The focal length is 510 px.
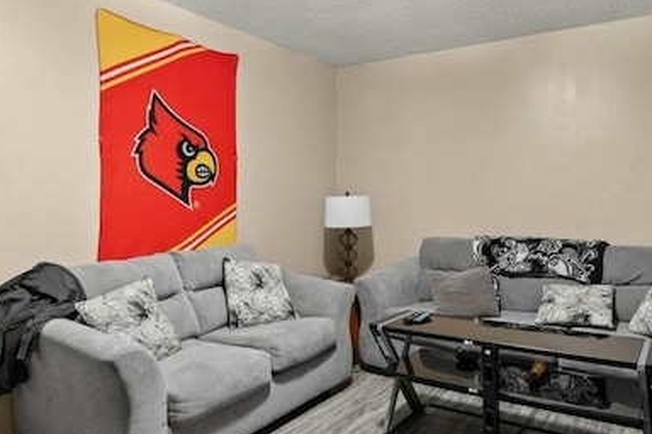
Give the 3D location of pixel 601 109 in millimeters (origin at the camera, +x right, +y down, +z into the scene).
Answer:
(2100, -820, 3698)

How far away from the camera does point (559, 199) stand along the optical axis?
3902 mm

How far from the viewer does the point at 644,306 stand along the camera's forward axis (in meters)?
2.88

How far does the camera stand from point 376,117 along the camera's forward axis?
4859mm

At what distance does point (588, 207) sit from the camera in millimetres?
3781

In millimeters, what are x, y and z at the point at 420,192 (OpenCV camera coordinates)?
(872, -224, 4619)

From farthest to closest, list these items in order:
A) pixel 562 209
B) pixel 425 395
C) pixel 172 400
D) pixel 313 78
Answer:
pixel 313 78
pixel 562 209
pixel 425 395
pixel 172 400

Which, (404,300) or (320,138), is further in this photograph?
(320,138)

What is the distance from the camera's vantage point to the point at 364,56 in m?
4.71

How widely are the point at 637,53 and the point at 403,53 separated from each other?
6.26 feet

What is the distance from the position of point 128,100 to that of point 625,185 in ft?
11.5

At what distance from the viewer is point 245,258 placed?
3.77 m

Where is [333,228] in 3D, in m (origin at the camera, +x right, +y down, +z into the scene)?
(0.09, 0.10, 4.56)

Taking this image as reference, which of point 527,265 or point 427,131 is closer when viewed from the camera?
point 527,265

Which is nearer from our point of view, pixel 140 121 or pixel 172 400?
pixel 172 400

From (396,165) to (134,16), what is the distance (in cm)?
241

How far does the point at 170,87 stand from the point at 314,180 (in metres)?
1.67

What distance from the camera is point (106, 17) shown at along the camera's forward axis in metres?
3.23

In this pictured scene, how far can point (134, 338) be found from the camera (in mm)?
2683

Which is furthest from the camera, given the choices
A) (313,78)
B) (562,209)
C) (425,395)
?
(313,78)

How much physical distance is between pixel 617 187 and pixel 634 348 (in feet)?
5.99

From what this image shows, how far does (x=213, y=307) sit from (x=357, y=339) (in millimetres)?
1133

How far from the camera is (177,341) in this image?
2896 mm
